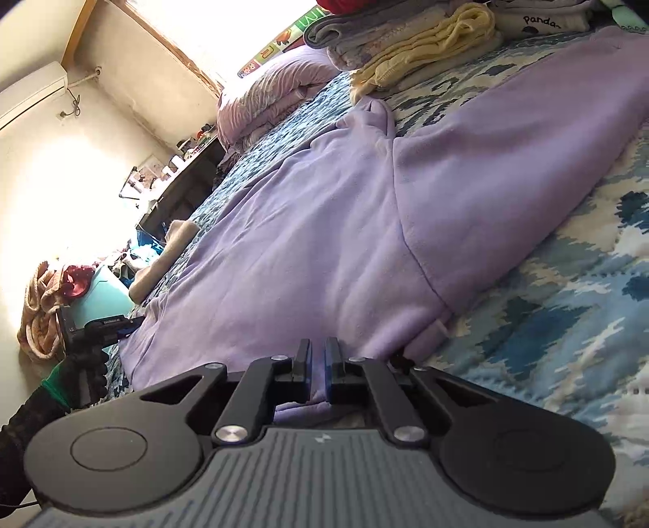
(1) What's the z-distance of the spot at pixel (233,32) from the camera in cm? A rough figure will do. Tell me briefly.
Solution: 143cm, roughly.
(2) Where in the image can you see the purple sweatshirt?
Solution: (365,211)
